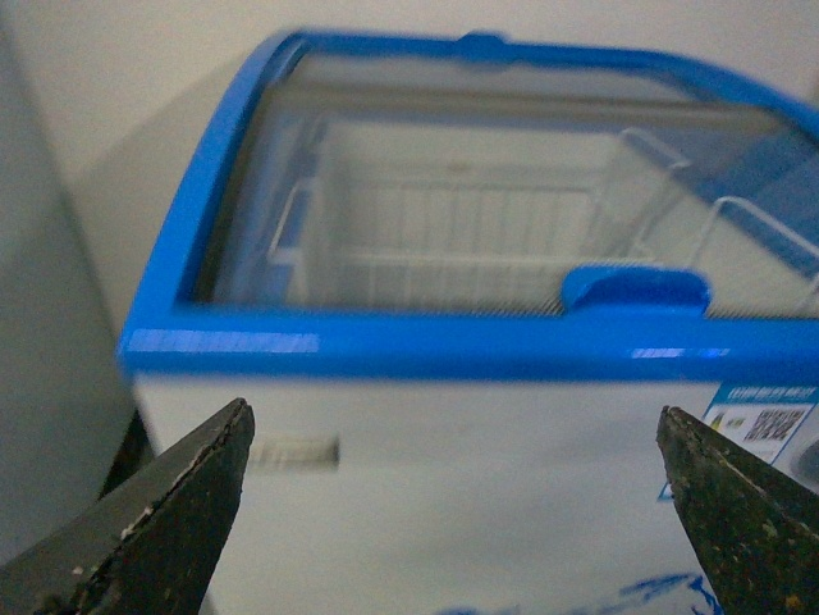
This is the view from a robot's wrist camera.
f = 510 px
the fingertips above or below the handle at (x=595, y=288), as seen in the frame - Below
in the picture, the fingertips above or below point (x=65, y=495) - Above
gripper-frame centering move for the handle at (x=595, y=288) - Right by 9 centimeters, then down by 6 centimeters
